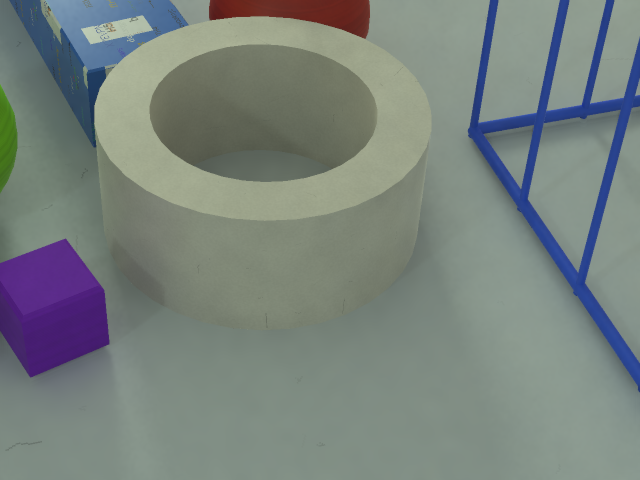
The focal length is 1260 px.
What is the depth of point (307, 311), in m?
0.408
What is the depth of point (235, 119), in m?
0.467
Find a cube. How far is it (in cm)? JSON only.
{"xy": [51, 307], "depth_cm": 37.7}
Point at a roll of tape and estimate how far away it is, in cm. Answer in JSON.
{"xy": [255, 227], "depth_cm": 38.0}
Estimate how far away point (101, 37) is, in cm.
46.7
